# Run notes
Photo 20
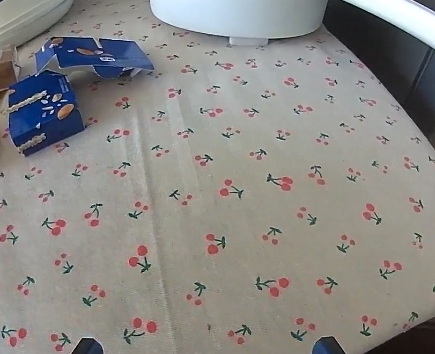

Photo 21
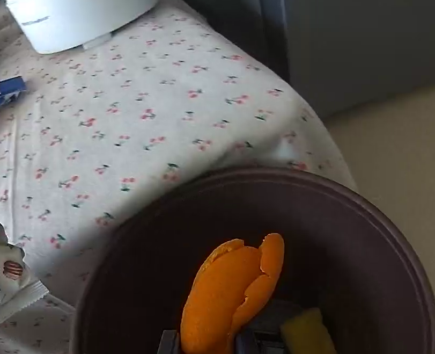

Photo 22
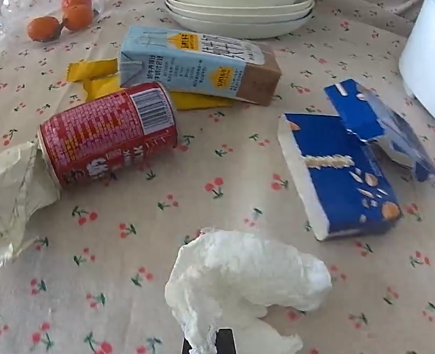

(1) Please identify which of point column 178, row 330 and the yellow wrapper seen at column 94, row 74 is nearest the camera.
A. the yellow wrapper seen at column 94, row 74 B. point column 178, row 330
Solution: B.
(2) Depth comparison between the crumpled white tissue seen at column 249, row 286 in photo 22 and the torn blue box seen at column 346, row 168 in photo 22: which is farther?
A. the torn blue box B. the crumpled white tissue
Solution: A.
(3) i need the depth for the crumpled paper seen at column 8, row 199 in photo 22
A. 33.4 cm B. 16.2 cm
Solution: B.
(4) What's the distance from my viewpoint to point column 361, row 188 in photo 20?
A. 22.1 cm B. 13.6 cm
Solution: A.
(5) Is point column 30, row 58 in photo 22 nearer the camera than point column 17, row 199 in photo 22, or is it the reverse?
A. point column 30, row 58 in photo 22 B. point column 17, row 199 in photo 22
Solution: B.
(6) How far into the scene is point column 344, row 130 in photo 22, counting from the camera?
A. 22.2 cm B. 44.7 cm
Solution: A.
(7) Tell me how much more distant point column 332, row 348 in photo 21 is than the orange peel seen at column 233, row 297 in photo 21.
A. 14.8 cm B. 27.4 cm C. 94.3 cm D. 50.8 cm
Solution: B.
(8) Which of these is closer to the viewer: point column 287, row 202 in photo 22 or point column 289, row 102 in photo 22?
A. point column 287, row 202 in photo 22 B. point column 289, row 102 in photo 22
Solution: A.
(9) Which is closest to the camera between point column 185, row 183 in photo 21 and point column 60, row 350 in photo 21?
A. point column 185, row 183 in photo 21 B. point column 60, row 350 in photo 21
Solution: A.
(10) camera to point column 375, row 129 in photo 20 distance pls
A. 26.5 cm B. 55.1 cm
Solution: A.
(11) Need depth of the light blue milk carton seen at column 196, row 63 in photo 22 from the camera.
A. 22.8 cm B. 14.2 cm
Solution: A.
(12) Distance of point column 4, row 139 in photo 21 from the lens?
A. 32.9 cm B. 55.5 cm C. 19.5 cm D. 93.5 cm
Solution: A.
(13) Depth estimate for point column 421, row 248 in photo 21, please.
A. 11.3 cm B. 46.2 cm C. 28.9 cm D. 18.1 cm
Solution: B.
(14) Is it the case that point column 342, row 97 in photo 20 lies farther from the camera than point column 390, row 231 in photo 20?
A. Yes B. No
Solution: A.
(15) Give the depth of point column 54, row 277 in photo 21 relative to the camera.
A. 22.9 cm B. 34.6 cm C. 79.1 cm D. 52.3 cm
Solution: A.
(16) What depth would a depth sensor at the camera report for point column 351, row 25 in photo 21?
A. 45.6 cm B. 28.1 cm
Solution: A.
